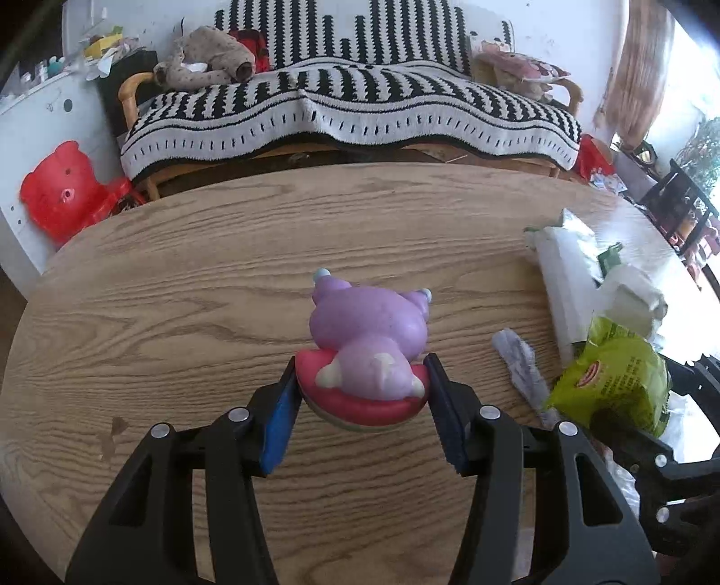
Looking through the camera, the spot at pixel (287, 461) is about 12.7 centimeters away.
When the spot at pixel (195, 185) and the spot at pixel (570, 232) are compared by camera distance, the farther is the spot at pixel (195, 185).
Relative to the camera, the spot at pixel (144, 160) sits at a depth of 59.0 centimeters.
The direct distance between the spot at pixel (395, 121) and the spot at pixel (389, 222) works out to 59.4 centimeters.
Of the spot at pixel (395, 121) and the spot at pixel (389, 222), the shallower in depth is the spot at pixel (389, 222).
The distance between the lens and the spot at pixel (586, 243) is 23.1 centimeters.
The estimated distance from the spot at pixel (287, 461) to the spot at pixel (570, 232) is 26.6 centimeters.
